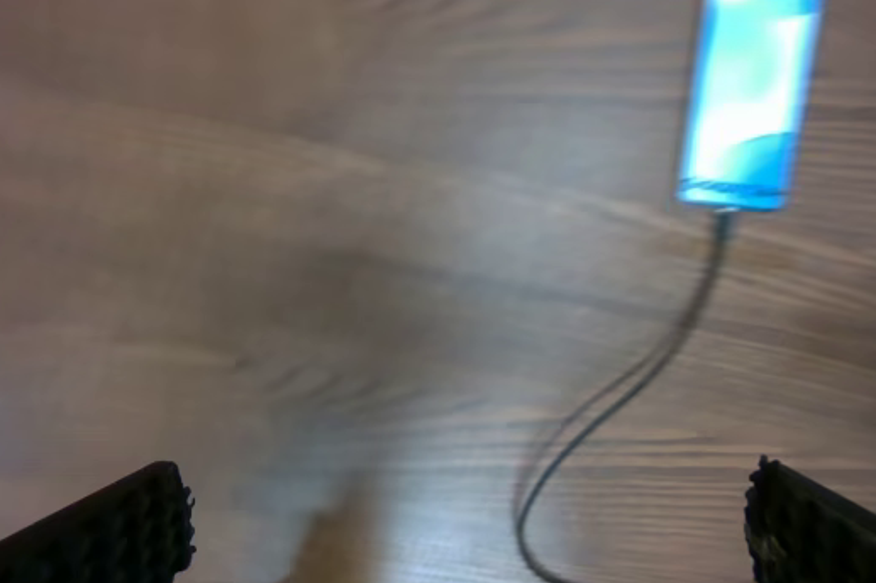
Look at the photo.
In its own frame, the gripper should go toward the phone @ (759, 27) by 215 mm to the right and 76 mm up.
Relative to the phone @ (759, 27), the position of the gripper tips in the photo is lower.
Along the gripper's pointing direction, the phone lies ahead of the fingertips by 359 mm.
